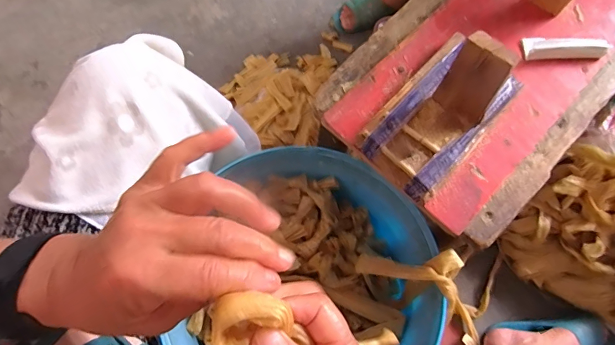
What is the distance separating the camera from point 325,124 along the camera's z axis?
0.40m

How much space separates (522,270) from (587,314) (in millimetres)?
128

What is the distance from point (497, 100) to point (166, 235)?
32.9 centimetres

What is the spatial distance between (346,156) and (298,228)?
0.385ft

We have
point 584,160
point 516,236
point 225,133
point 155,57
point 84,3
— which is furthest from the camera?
point 84,3

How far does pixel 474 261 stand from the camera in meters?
0.82

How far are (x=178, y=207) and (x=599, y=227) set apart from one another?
73.8 cm

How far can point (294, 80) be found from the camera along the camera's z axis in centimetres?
87.5

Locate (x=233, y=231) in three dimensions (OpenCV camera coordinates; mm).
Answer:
(-40, 32, 221)

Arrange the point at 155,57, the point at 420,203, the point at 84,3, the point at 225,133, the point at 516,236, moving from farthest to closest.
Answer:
the point at 84,3
the point at 516,236
the point at 155,57
the point at 420,203
the point at 225,133

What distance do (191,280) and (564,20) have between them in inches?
18.78

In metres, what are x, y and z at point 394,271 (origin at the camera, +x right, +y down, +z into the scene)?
(0.096, 0.109, 0.452)

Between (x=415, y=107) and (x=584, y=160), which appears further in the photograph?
(x=584, y=160)

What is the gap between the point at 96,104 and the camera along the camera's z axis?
0.37 meters

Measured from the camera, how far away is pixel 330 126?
1.312ft

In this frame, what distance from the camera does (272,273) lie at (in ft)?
0.78

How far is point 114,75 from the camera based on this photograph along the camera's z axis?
1.230ft

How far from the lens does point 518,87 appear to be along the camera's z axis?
1.321 ft

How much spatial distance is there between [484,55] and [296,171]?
0.26 m

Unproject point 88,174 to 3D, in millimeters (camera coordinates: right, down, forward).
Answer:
(-196, 2, 370)

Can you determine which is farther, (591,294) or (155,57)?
(591,294)

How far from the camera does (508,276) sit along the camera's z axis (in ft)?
2.71

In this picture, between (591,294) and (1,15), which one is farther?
(1,15)
